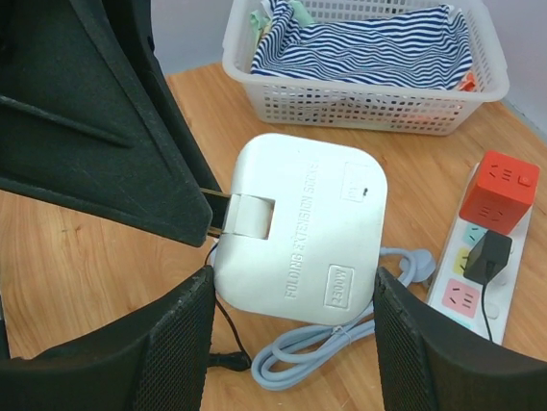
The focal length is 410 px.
Operator: If a horizontal line sweeps down the photo from its top edge, which would it touch first, the white adapter at <302, 230> or the white power strip at <455, 292>?
Robot: the white adapter
Operator: Would it be correct to say the white adapter at <302, 230> sits farther from the lens than the white power strip at <455, 292>?
Robot: no
Operator: From the viewpoint of someone facing the lens, which side is the white adapter at <302, 230> on when compared to the plug at <489, 254>, left or right?
Robot: right
Operator: If this photo were mirrored by mistake, on which side of the white adapter at <302, 230> would the plug at <489, 254> appear, right or left?
Robot: left
